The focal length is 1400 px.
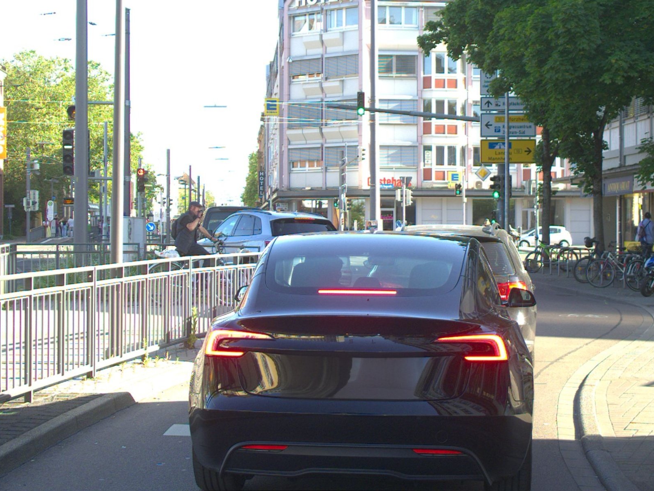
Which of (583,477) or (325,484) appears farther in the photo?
(583,477)

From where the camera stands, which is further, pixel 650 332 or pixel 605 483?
pixel 650 332

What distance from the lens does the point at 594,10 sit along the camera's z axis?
27.0 meters

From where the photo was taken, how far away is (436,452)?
6.78 metres

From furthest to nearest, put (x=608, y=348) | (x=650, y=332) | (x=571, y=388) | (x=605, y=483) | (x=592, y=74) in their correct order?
(x=592, y=74) → (x=650, y=332) → (x=608, y=348) → (x=571, y=388) → (x=605, y=483)

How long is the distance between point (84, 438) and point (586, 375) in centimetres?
603

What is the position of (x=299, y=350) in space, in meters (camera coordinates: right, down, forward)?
(-0.14, 0.51, 6.93)

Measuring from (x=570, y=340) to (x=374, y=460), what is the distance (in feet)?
36.8

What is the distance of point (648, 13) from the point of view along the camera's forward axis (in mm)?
28232

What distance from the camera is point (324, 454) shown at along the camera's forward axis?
6859mm

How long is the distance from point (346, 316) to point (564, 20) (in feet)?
73.5

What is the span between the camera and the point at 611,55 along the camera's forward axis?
28023 mm

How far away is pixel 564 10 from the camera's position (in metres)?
28.3

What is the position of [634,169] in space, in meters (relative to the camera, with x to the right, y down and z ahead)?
(9.57, -2.36, 43.70)

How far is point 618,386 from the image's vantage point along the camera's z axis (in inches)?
508

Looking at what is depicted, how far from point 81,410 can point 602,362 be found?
684 centimetres

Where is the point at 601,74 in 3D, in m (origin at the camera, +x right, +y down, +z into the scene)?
(5.69, -3.52, 29.16)

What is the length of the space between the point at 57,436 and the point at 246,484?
1973mm

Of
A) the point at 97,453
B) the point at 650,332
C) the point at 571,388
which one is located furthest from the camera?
the point at 650,332

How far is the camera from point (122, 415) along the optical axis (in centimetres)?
1059

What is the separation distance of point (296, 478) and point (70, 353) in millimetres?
4393

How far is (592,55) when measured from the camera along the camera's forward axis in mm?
27836
